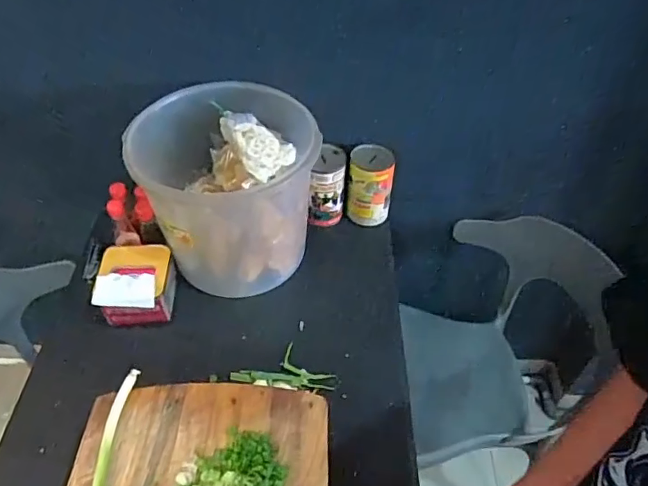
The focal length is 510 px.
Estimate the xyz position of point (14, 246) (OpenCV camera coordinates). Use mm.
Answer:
(-818, 10, 1357)

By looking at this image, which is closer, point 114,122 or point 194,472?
point 194,472

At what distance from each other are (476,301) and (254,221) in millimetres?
669

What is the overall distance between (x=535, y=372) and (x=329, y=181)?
1.02 meters

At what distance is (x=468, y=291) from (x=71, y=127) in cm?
96.0

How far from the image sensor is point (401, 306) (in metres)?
1.25

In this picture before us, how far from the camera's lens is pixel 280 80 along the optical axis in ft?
2.71

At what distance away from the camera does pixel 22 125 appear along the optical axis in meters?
1.09

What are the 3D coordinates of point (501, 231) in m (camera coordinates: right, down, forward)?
(0.389, -0.025, 1.121)

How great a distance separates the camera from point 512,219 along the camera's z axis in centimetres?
109.5

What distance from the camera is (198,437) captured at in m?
0.59

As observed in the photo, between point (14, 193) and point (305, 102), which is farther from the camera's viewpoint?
point (14, 193)

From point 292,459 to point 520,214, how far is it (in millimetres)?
741

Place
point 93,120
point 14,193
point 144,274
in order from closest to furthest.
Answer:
point 144,274 < point 93,120 < point 14,193

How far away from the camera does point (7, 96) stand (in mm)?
1017

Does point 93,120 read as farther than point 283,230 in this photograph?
Yes

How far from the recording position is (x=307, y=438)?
586 millimetres

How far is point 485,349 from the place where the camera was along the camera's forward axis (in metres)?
1.27

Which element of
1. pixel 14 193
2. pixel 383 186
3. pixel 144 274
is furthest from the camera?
pixel 14 193

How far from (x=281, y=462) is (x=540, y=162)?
2.353 feet

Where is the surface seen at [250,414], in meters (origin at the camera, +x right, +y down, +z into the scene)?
(-0.087, 0.204, 0.608)

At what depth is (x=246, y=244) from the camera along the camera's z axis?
0.85 m

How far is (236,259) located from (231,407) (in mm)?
311
